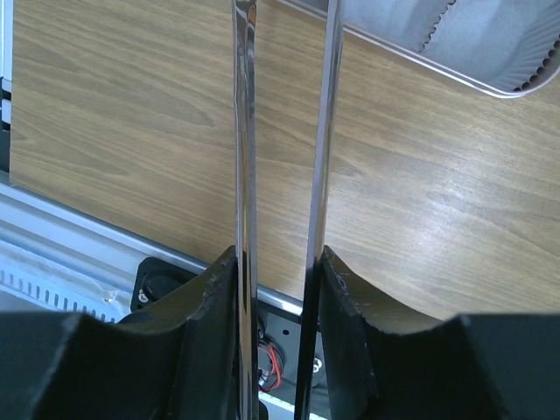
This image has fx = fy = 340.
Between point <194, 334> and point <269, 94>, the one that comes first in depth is point <194, 334>.
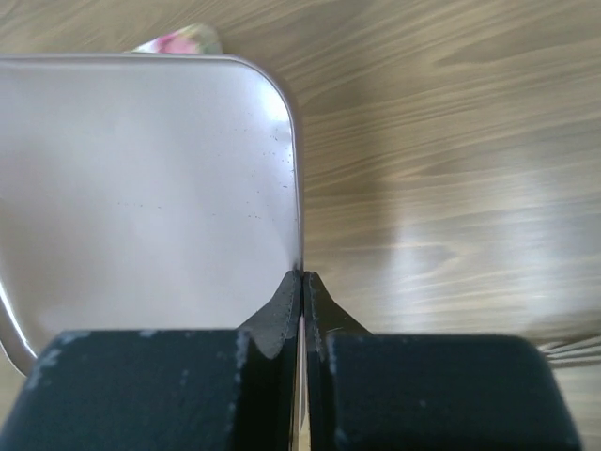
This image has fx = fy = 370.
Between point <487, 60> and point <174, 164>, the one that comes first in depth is point <174, 164>.
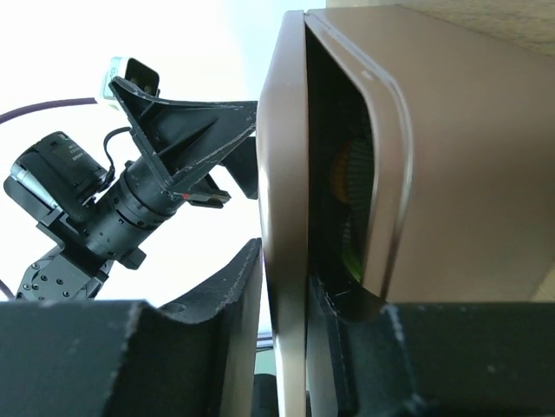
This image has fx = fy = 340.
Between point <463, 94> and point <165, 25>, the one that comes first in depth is point <463, 94>.
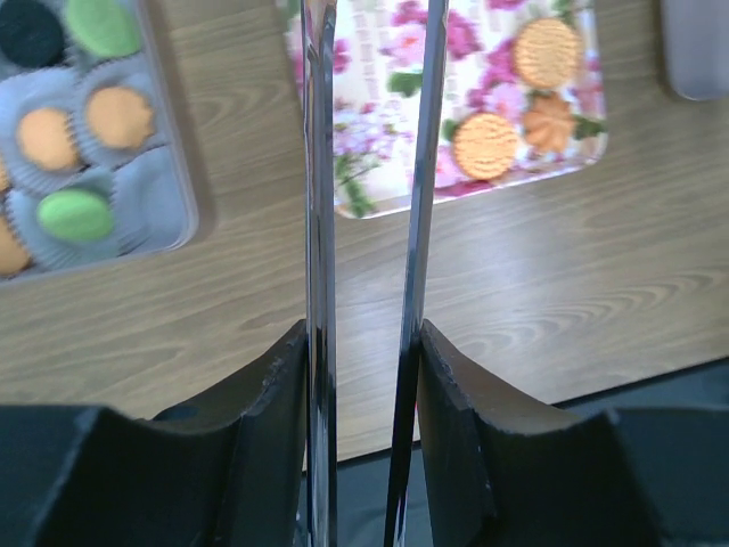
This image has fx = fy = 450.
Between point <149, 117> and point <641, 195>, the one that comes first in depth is point <149, 117>.
